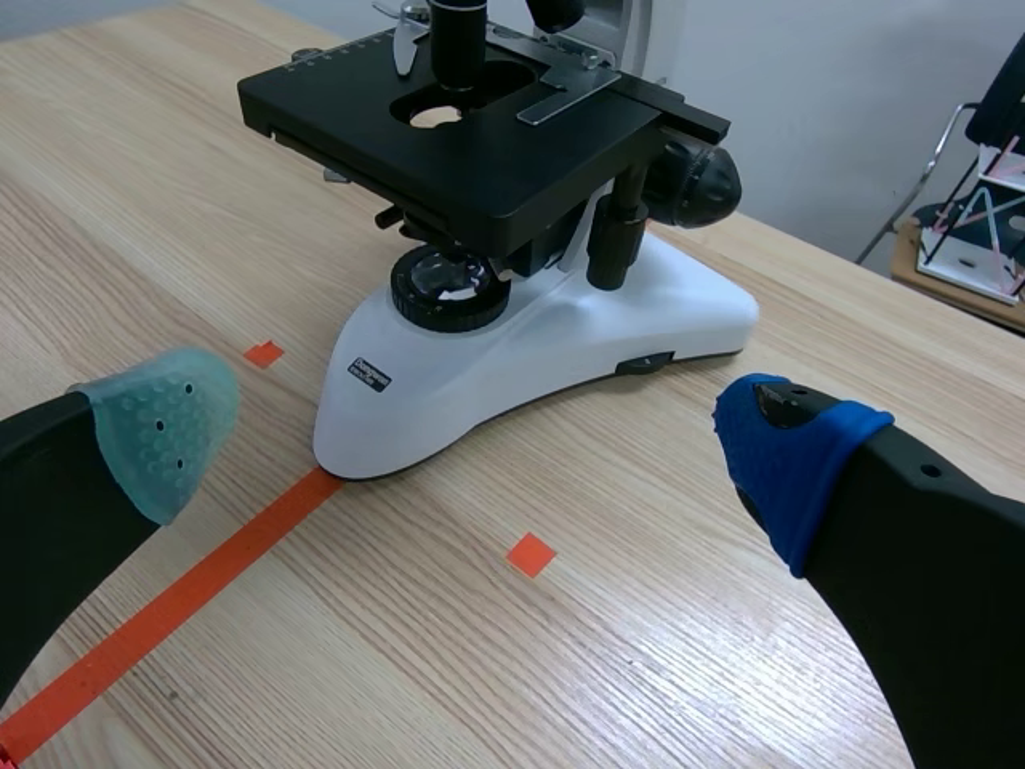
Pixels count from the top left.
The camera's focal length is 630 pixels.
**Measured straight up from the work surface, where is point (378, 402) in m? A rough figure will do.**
Its height is 0.05m.

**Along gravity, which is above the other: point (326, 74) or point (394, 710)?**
Point (326, 74) is higher.

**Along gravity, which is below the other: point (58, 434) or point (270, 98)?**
Point (270, 98) is lower.

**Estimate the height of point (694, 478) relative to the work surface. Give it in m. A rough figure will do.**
It's 0.00m up.

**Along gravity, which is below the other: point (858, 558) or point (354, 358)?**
Point (354, 358) is lower.

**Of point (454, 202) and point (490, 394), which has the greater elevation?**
It's point (454, 202).

